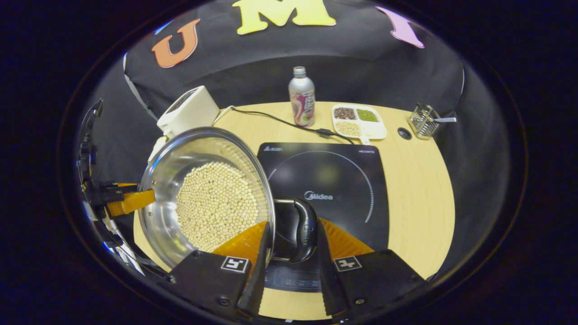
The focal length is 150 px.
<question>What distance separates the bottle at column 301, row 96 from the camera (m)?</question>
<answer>About 0.318 m from the camera.</answer>
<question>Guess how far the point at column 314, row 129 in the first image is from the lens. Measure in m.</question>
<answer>Around 0.420 m.</answer>
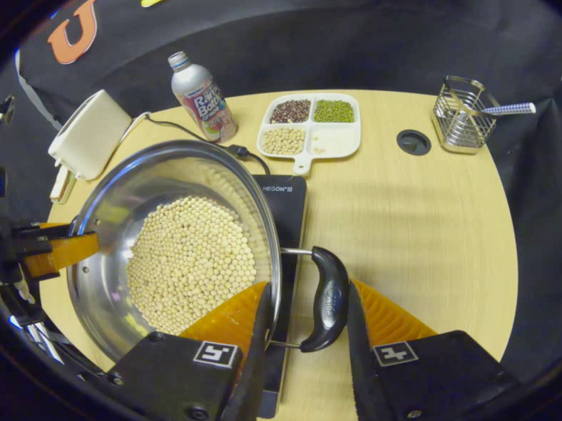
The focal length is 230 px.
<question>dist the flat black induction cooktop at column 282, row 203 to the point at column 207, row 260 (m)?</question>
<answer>My estimate is 0.106 m.</answer>
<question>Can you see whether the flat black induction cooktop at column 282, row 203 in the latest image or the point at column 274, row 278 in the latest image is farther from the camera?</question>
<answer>My answer is the flat black induction cooktop at column 282, row 203 in the latest image.</answer>
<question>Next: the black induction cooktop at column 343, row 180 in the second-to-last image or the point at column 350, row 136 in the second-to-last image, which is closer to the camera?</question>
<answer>The black induction cooktop at column 343, row 180 in the second-to-last image is nearer the lens.</answer>
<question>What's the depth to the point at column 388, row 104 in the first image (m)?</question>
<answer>It's roughly 0.513 m from the lens.</answer>
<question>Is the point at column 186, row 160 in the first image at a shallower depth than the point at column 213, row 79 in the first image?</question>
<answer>yes</answer>
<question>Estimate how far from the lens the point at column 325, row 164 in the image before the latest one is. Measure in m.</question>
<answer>The point at column 325, row 164 in the image before the latest one sits about 0.292 m away.</answer>
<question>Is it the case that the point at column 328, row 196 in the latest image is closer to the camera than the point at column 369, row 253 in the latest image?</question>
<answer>no</answer>
